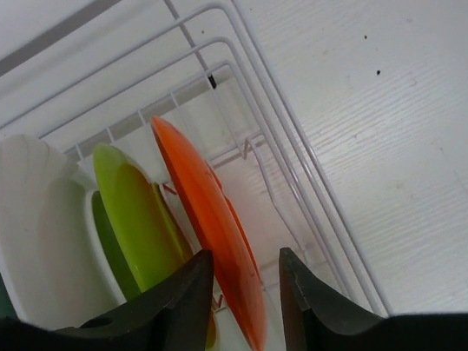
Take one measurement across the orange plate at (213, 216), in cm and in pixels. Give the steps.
Physical size: about 12.5 cm
Edge pixels: (171, 125), (266, 335)
Apparent size = sqrt((266 - 171)^2 + (335 - 125)^2) = 230 px
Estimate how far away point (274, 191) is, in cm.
27.9
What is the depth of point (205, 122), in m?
0.285
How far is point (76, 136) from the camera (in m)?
0.297
